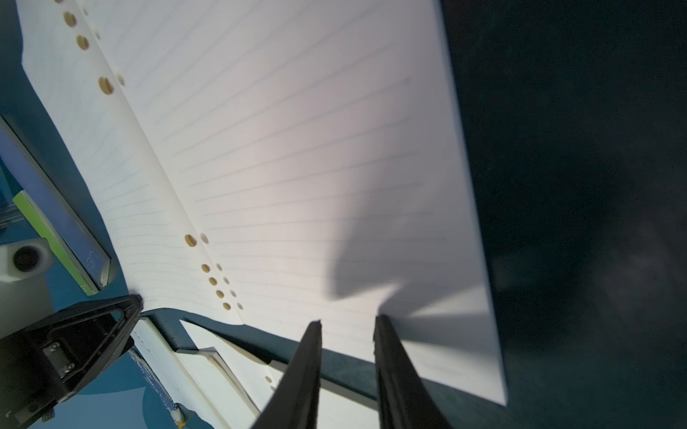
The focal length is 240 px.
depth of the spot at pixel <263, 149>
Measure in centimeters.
About 9.0 cm.
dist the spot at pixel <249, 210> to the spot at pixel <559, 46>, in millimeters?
Close to 111 mm.
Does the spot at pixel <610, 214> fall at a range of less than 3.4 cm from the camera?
no
